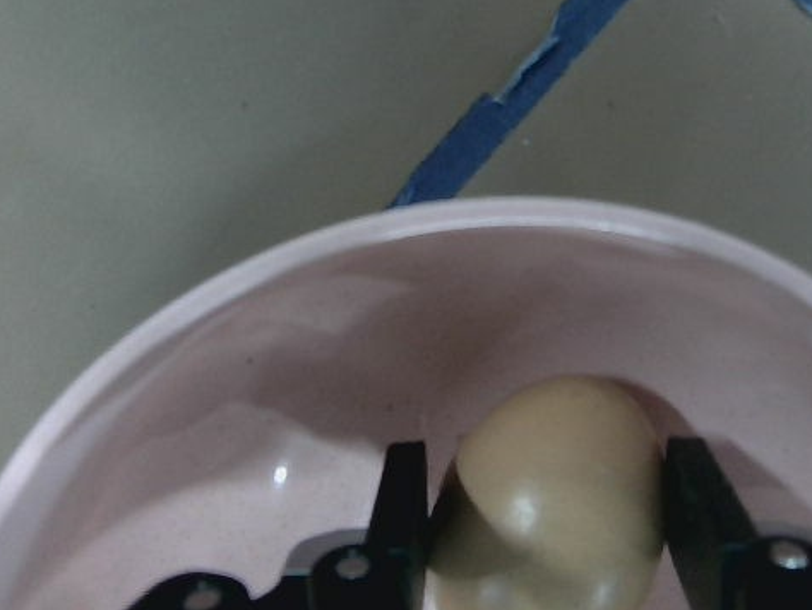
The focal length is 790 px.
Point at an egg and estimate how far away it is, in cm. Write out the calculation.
Pixel: (549, 506)
Opposite edges: (441, 495), (660, 495)
Span in the image = 660 − 441 = 219 px
Actual span ≈ 4.0 cm
Distance from the camera = focal length × actual span / span in the image = 790 × 4.0 / 219 = 14.4 cm
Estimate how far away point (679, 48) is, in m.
0.170
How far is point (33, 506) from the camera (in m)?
0.162
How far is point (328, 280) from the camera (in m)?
0.154
